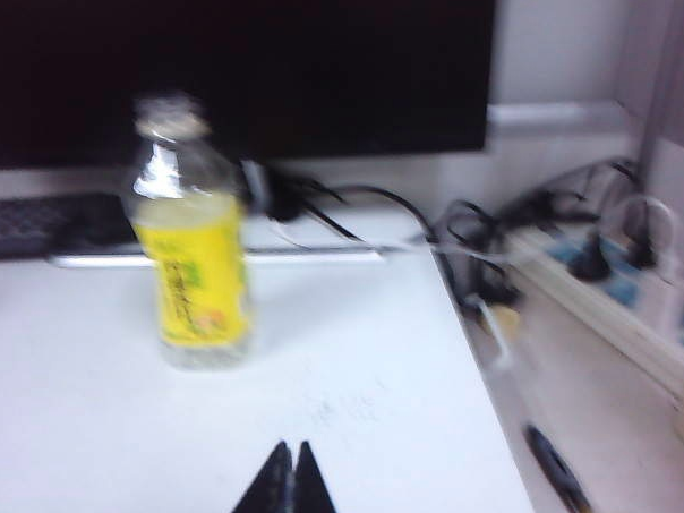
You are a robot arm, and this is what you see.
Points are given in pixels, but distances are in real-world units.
How far is pixel <299, 124> located from pixel <430, 322>? Tell me briefly.
Answer:
22.3 cm or so.
At what distance from the camera does pixel <266, 92> appear? Tell me briefly.
Answer:
It's roughly 46.3 cm from the lens.
Identify whichever of pixel <676, 280> and pixel <299, 124> lies farther from the camera. Tell me briefly.
Answer:
Pixel <299, 124>, it's more distant.
Which of pixel <660, 79> and pixel <32, 417> is at the front, depth-wise? Tell me briefly.
Answer:
That would be pixel <32, 417>.
Compute the depth of pixel <160, 140> in camera coordinates. Tell me briefly.
Answer:
Approximately 28.3 cm.
